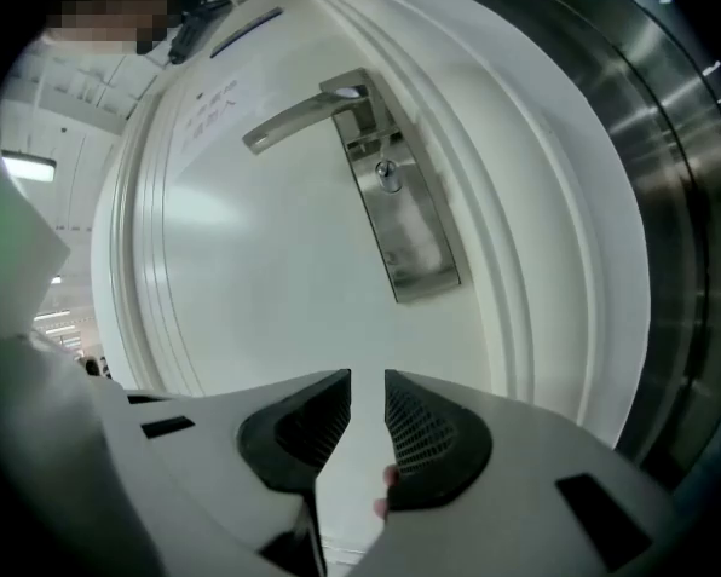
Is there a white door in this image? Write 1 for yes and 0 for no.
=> 1
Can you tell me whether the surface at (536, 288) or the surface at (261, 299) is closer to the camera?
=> the surface at (536, 288)
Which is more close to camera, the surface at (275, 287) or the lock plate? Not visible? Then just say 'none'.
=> the lock plate
